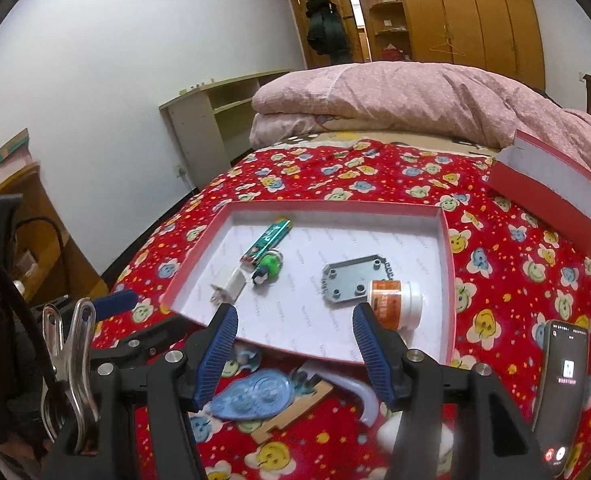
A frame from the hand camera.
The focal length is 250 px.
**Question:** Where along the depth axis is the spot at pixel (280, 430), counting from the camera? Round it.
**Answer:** 15 cm

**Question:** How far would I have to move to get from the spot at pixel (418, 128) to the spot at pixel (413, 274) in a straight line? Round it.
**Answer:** 55 cm

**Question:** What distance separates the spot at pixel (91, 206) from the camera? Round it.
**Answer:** 95 cm

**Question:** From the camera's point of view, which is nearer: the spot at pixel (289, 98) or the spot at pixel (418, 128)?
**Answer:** the spot at pixel (418, 128)

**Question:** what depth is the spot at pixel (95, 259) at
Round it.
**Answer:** 100 cm

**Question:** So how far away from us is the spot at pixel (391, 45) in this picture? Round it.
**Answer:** 215 cm

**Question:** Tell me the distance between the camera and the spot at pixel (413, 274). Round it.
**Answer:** 22 cm

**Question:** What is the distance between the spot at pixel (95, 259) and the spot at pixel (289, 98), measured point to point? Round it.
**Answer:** 122 cm

